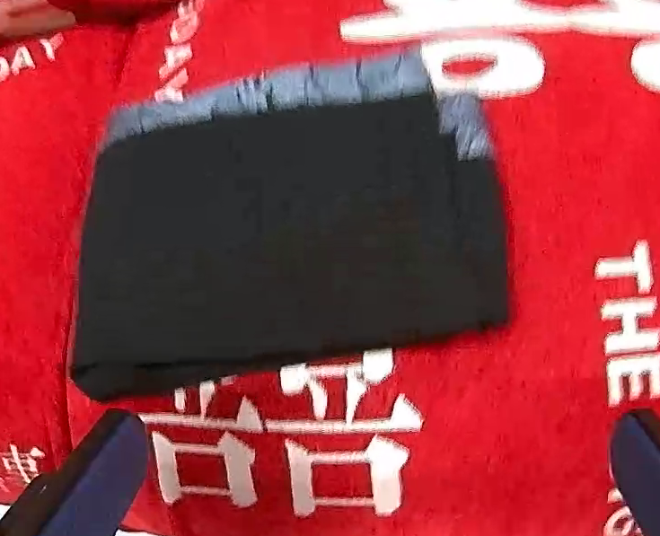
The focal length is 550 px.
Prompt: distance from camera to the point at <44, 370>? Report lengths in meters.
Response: 0.449 m

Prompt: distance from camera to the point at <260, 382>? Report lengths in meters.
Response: 0.388 m

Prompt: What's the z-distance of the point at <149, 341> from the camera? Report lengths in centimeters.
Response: 33.9 cm

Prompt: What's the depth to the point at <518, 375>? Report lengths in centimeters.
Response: 35.2 cm

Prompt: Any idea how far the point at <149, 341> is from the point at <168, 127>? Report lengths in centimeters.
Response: 15.0 cm

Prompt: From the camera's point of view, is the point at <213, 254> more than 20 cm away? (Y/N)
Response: Y

